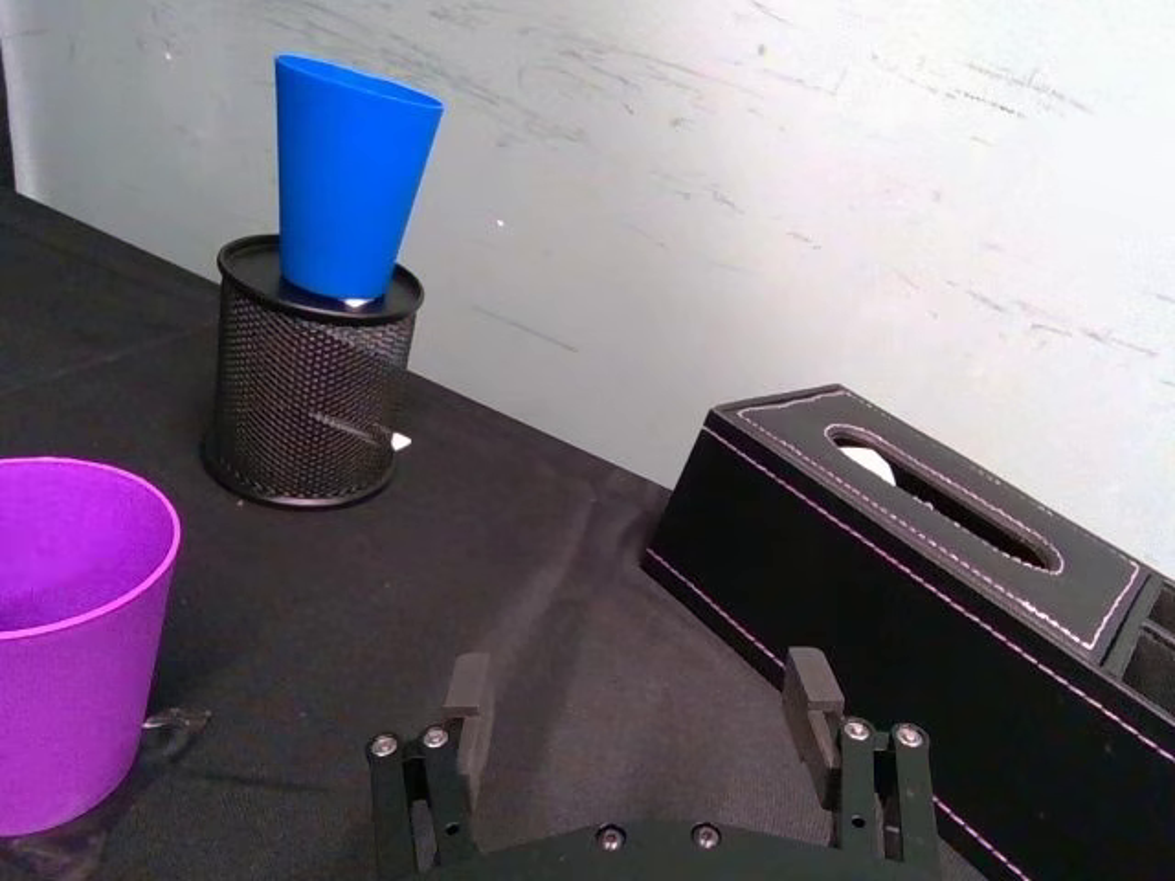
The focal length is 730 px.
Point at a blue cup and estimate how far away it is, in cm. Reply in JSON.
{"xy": [357, 133], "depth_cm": 25.9}
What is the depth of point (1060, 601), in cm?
26.9
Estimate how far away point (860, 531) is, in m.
0.282
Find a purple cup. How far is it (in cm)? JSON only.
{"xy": [87, 531], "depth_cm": 19.7}
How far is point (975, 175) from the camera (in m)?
0.555
